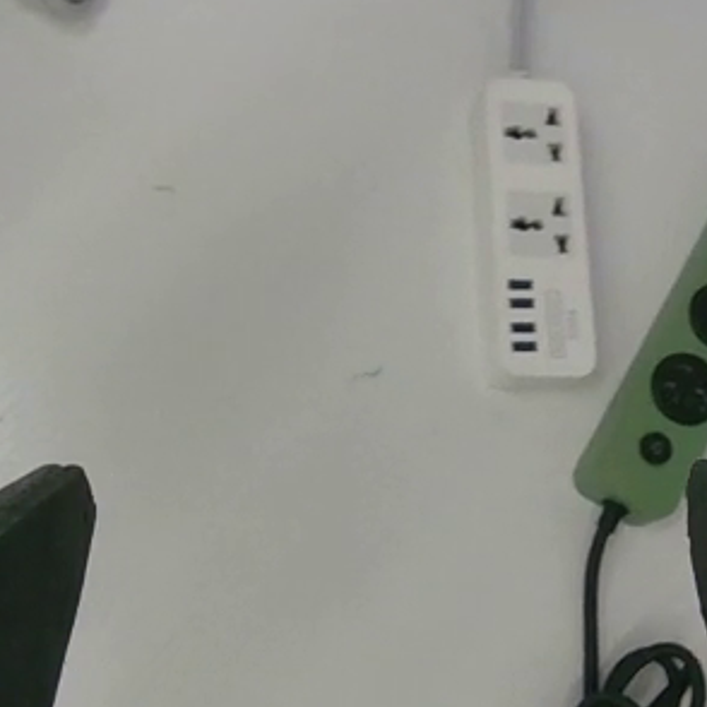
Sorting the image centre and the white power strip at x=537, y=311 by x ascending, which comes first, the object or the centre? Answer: the centre
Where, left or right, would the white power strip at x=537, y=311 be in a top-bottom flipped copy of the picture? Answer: right
